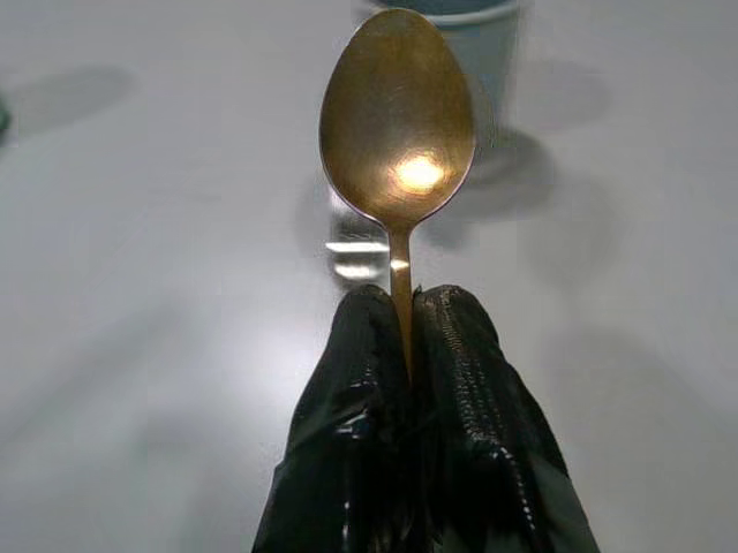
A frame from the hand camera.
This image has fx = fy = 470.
quick check: the surface at <529, 233> or the gold spoon at pixel <398, 115> closer to cam?
Answer: The gold spoon at pixel <398, 115>.
Is the surface at <330, 91> set back farther from the camera than the surface at <439, 393>? True or false?
Answer: True.
Estimate the camera's range to the surface at <434, 298>. Give it in cm.
Answer: 9.8 centimeters.
In three-dimensional space, how far apart are the surface at <54, 417> and the gold spoon at pixel <398, 115>? Give it in cm.
Answer: 16.3 centimeters.
What depth would a depth sensor at the camera report for the surface at <524, 264>? Give it in cm.
Answer: 20.0 centimeters.
